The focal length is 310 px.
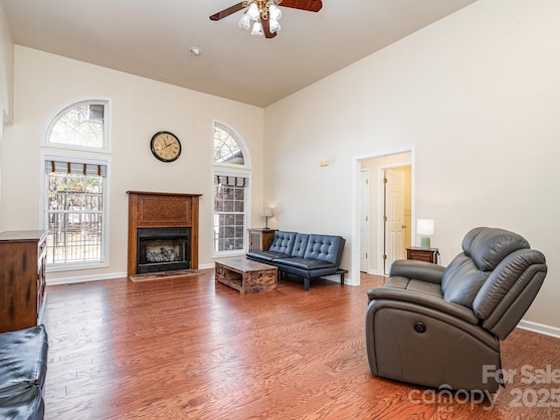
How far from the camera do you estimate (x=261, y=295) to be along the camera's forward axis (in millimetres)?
4392

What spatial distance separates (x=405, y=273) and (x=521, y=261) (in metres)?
1.59

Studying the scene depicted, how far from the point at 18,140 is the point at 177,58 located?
109 inches

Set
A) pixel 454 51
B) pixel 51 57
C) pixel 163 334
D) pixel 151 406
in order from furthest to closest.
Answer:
1. pixel 51 57
2. pixel 454 51
3. pixel 163 334
4. pixel 151 406

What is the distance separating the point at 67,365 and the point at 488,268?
3.18 metres

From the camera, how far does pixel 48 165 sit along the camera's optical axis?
15.7 ft

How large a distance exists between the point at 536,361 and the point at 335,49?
4.41m

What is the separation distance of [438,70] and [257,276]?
146 inches

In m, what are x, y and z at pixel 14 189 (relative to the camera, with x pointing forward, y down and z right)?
(4.49, -0.31, -4.06)

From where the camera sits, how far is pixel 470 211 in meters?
3.76

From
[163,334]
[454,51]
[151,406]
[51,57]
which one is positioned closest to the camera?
[151,406]

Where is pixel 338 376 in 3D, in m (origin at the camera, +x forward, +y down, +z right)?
(2.27, 1.22, 0.42)

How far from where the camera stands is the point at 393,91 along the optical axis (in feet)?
15.1

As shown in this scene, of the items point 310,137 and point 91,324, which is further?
point 310,137

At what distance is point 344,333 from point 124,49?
5.04 meters

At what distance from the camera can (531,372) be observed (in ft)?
7.94

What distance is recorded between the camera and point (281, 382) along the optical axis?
217cm

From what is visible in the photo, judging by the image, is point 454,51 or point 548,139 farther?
point 454,51

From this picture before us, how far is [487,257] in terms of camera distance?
2215 millimetres

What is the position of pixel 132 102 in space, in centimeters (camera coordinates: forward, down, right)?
(552, -197, -273)

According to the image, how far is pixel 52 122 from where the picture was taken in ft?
15.8

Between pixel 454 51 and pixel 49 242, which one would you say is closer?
pixel 454 51

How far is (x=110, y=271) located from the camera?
5.29 metres
